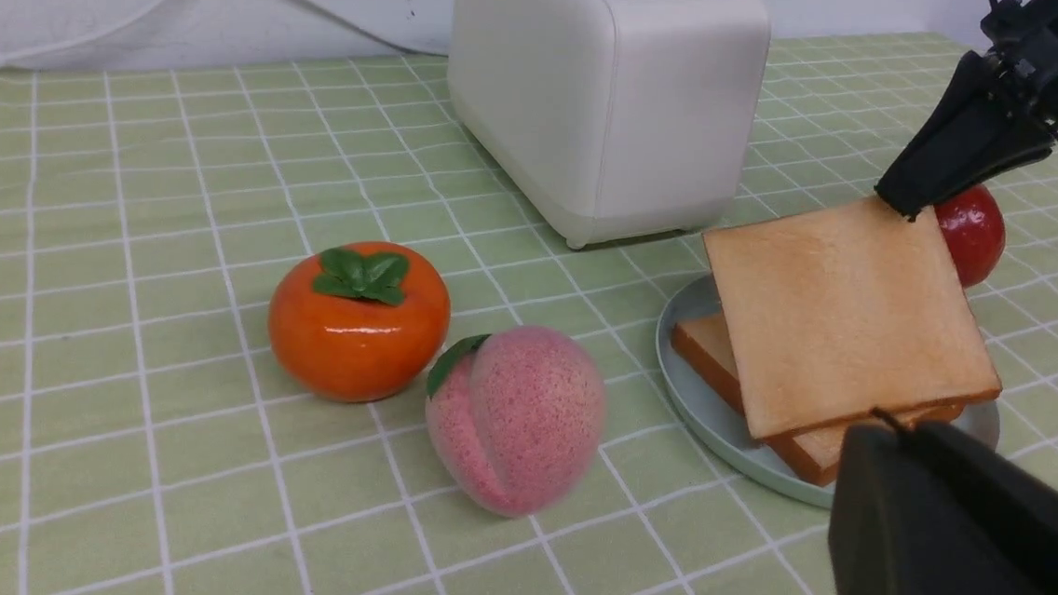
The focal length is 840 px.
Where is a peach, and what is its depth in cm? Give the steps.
Location: (516, 402)
Endpoints: (497, 334), (542, 509)
Size in the image = √((542 - 497)² + (509 - 334)²) = 181 px
True size ≈ 7.4 cm
Depth = focal length · true size / size in the image = 840 · 7.4 / 181 = 34.3 cm
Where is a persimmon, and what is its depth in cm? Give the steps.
Location: (359, 318)
Endpoints: (267, 321), (449, 321)
Size in the image = 449 - 267 = 182 px
True size ≈ 8.2 cm
Depth = focal length · true size / size in the image = 840 · 8.2 / 182 = 37.8 cm
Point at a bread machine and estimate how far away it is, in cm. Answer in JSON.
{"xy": [607, 53], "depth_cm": 45.3}
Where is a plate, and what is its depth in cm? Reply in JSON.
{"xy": [714, 421], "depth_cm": 42.1}
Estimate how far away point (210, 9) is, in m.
0.68
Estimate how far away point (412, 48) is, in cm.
77.1
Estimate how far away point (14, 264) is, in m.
0.46
